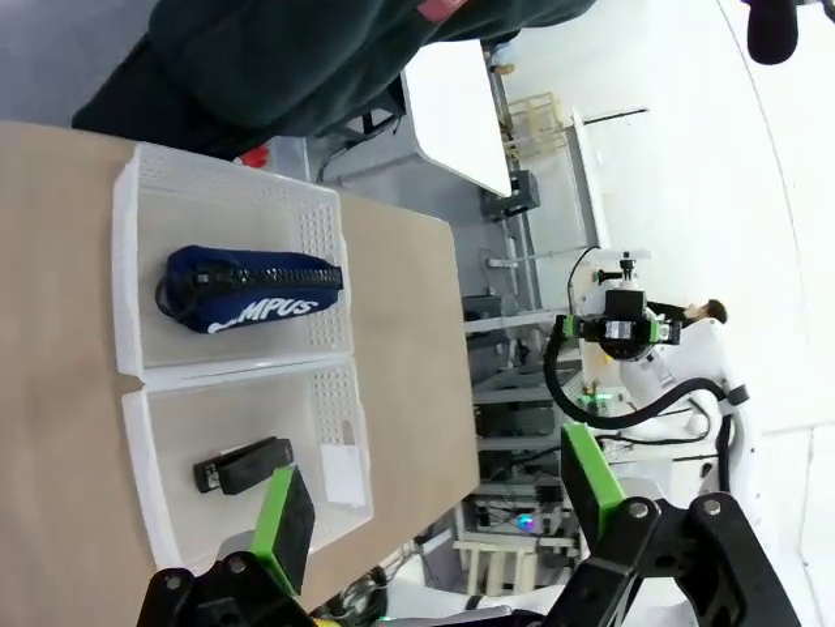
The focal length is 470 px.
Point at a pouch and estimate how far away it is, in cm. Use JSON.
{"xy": [255, 289], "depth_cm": 43.0}
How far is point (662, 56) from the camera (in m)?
2.994
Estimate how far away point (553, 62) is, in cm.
347.2
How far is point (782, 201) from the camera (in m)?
2.599
